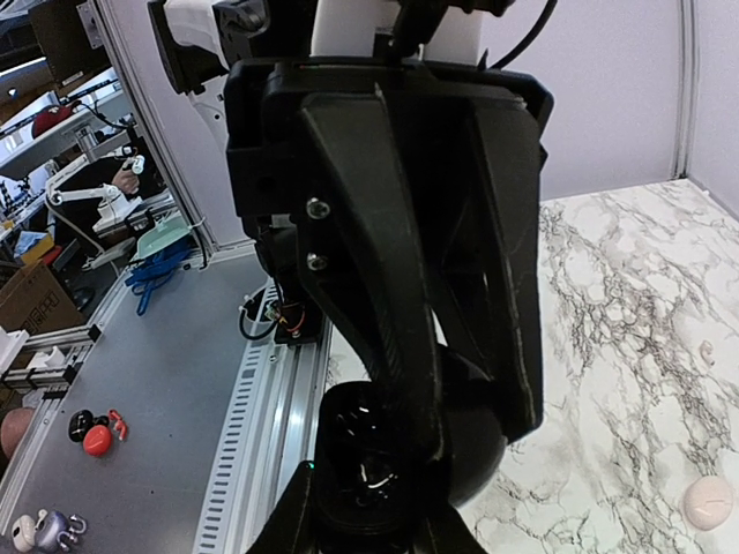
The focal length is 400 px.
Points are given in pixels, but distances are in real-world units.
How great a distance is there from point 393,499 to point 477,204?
0.07 meters

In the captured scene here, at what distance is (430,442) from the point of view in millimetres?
67

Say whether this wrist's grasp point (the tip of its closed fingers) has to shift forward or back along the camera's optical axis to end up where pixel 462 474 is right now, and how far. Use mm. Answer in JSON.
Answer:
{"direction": "back", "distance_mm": 26}

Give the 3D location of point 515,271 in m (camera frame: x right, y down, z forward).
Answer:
(0.033, -0.001, 0.079)

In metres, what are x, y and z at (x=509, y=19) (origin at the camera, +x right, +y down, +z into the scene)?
(0.243, -0.411, 0.520)

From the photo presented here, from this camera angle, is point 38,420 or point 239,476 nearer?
point 239,476

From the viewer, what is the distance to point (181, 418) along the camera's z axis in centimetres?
46.7

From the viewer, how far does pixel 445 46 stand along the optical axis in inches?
4.12

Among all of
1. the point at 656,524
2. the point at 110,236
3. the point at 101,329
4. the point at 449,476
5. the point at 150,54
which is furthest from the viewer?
the point at 110,236

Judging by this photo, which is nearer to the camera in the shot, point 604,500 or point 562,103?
point 604,500

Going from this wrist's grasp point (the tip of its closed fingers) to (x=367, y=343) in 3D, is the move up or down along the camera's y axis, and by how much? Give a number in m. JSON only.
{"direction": "up", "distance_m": 0.035}

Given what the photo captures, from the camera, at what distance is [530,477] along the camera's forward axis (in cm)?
30.6

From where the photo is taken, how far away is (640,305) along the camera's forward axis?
1.358 ft

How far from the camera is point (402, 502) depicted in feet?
0.23

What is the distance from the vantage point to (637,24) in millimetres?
491

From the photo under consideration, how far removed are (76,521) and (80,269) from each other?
11.173 ft

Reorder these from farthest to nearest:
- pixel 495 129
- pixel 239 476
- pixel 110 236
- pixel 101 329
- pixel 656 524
pixel 110 236 > pixel 101 329 > pixel 239 476 > pixel 656 524 > pixel 495 129

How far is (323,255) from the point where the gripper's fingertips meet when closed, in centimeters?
6.2

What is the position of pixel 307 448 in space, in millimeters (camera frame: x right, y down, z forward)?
(-55, 186, 395)

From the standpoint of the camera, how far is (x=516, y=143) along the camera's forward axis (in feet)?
0.30

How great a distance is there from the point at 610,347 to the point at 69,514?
70.8cm

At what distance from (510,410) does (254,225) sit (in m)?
0.10

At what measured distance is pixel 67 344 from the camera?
0.68 m

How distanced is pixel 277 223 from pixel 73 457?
57.9 cm

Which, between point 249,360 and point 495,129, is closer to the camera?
point 495,129

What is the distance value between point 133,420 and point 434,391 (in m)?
0.56

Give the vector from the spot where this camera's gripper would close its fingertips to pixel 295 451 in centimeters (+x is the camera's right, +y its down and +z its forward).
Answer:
(-7.0, 13.9, 30.2)
